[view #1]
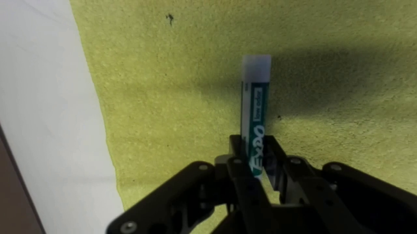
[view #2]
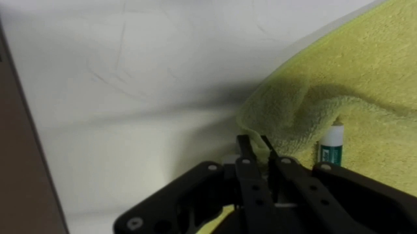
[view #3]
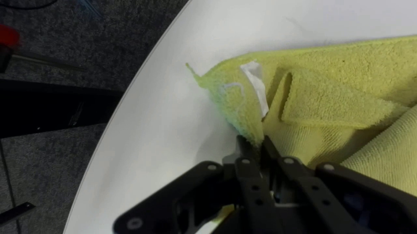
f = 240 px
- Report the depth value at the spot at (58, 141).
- 103.5 centimetres.
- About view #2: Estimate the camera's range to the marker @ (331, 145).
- 18.4 centimetres.
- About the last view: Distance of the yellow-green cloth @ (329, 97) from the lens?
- 18.5 centimetres.
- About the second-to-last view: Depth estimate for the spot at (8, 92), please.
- 19.1 centimetres.
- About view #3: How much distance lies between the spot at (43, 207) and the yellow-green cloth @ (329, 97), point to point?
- 129.6 centimetres.
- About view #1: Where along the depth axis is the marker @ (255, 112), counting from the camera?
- 15.3 centimetres.
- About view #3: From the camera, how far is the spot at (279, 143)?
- 19.4 centimetres.
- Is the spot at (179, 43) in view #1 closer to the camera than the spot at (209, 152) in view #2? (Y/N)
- Y.
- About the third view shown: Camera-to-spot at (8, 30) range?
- 26.7 centimetres.
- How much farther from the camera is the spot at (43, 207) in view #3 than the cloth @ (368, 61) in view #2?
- 88.9 centimetres.
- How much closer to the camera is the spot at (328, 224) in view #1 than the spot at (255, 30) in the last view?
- 13.0 centimetres.
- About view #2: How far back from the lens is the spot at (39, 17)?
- 19.0 centimetres.
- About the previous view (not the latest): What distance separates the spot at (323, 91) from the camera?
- 19.0 centimetres.
